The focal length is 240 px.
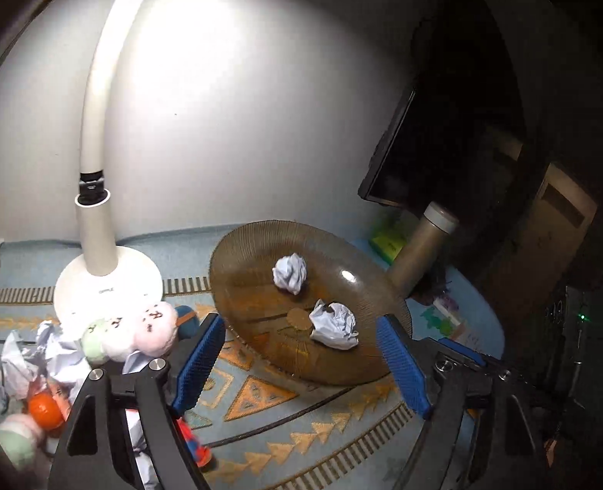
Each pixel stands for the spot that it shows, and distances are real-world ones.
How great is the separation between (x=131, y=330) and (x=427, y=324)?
0.489 meters

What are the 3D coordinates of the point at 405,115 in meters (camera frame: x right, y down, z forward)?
(0.146, -0.183, 0.273)

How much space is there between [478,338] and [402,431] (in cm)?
32.9

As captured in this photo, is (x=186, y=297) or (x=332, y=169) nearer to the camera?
(x=186, y=297)

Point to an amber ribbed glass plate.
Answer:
(263, 343)

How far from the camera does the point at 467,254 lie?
486 mm

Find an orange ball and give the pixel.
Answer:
(46, 410)

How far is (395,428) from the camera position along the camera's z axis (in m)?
0.213

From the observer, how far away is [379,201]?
0.362 meters

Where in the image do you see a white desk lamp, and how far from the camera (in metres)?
(107, 285), 0.214 metres

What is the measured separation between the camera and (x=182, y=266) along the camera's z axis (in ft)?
1.037

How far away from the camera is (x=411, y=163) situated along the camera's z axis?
332 millimetres

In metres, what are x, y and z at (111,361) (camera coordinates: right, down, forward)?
(-0.162, 0.098, 0.134)

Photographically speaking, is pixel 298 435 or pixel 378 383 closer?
pixel 298 435

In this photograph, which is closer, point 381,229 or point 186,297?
point 186,297

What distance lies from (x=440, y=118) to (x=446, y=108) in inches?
0.91

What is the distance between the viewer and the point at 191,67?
0.204 metres

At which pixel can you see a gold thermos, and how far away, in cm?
(421, 247), 39.9 cm

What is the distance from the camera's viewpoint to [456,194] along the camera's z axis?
0.404 metres

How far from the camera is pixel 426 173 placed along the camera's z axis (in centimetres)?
35.4

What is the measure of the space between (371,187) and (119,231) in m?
0.388
